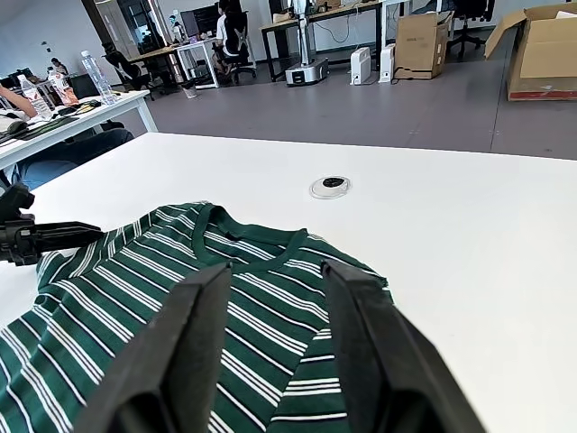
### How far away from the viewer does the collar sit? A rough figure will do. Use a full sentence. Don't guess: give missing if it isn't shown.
The distance from the camera to the collar is 0.32 meters.

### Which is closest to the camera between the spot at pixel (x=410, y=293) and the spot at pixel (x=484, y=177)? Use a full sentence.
Looking at the spot at pixel (x=410, y=293) and the spot at pixel (x=484, y=177), what sits nearer the lens is the spot at pixel (x=410, y=293).

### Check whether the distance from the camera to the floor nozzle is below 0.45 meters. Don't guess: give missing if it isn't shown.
missing

